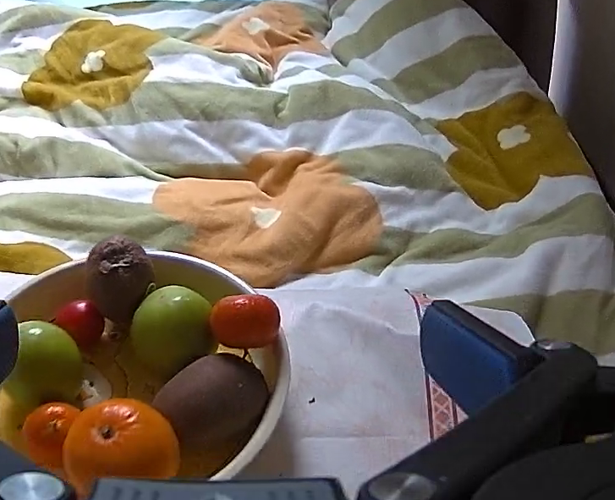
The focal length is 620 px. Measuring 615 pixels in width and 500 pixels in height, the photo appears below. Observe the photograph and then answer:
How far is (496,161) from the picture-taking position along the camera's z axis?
2.743 feet

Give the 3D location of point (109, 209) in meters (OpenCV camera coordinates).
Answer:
(-0.243, -0.048, 0.752)

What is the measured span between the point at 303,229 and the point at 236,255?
0.275 feet

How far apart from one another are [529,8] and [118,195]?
100.3cm

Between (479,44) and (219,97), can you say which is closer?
(219,97)

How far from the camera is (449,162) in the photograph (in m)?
0.838

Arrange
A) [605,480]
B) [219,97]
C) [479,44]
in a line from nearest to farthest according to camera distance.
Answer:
1. [605,480]
2. [219,97]
3. [479,44]

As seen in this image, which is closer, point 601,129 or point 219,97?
point 219,97

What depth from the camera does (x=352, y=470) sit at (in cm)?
33.8

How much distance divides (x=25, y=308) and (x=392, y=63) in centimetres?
81.6

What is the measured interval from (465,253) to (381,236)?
0.100 meters

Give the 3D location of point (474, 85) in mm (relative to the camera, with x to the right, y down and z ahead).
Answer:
(271, -254, 960)

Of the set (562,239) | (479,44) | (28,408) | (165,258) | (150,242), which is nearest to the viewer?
(28,408)

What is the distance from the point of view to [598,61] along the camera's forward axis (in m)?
1.122

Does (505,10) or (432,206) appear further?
(505,10)

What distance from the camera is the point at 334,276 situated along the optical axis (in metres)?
0.709

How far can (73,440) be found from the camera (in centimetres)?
28.7

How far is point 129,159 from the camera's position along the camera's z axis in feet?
2.803

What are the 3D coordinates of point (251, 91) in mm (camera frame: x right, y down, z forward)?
(-80, -230, 899)

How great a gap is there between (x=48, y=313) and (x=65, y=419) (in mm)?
108

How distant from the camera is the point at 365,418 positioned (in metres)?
0.364

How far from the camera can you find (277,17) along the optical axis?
1171 mm

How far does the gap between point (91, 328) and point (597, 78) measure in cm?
110.8
